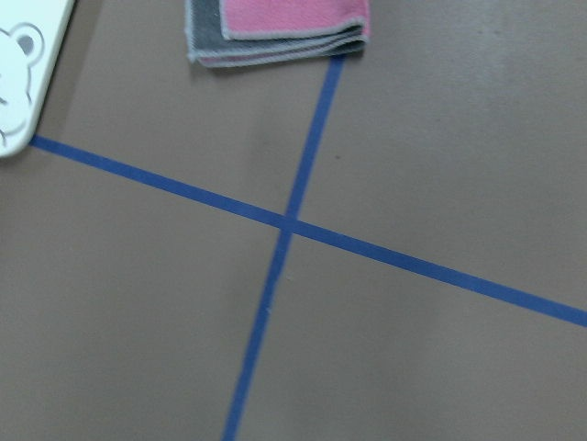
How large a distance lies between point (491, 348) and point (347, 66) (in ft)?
0.71

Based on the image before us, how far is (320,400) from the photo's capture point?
0.30m

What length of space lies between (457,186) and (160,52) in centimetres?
24.2

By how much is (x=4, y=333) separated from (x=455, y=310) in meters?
0.35

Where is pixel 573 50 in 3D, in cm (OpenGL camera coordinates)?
(18.4, 11.1, -27.7)

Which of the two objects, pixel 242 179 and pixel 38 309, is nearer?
pixel 242 179

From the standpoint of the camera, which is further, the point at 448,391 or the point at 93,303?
the point at 93,303

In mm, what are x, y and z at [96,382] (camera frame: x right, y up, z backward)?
(-155, -128, -331)

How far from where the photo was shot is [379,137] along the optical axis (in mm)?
297

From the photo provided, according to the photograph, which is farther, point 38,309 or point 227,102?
point 38,309

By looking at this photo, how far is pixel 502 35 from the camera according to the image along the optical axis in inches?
11.22

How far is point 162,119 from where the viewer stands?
326 mm

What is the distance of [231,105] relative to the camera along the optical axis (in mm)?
317

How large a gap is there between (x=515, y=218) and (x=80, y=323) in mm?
331

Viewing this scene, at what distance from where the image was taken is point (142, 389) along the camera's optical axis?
0.32 meters

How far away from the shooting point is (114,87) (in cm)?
33.3

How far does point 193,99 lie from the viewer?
322mm

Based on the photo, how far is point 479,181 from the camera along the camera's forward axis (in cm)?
28.5

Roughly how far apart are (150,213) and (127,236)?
26mm

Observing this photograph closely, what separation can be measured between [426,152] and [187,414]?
25.8cm

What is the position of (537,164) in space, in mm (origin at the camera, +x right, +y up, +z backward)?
(161, 36, -279)
